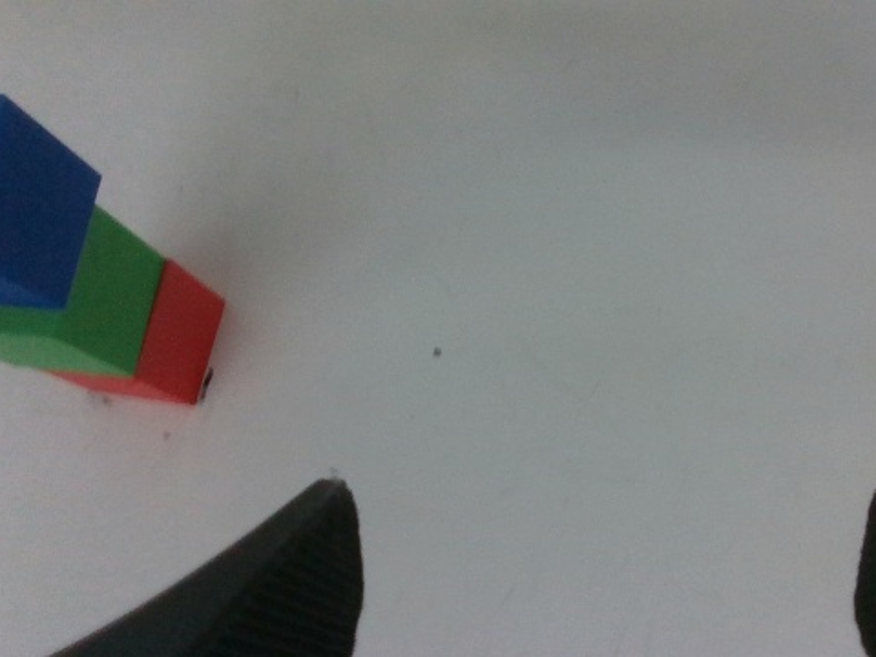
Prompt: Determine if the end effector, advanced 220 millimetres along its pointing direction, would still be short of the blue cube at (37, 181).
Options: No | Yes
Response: No

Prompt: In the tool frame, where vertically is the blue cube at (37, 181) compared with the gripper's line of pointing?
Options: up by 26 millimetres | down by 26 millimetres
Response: up by 26 millimetres

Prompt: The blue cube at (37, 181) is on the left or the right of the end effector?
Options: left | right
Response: left

